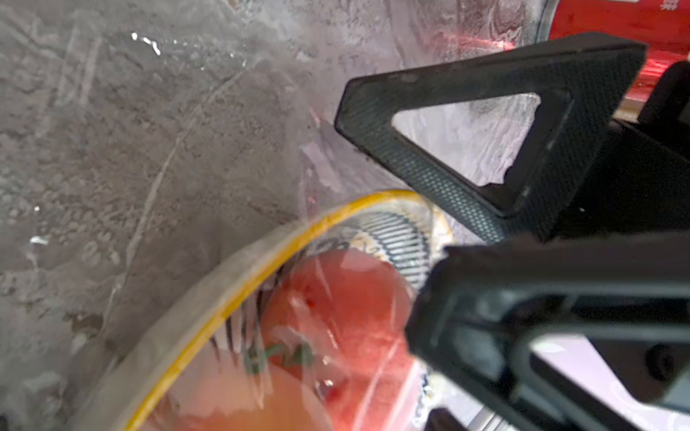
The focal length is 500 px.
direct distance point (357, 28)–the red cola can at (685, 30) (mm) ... 211
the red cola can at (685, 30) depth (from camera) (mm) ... 299
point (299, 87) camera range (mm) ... 154
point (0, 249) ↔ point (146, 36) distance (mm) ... 52
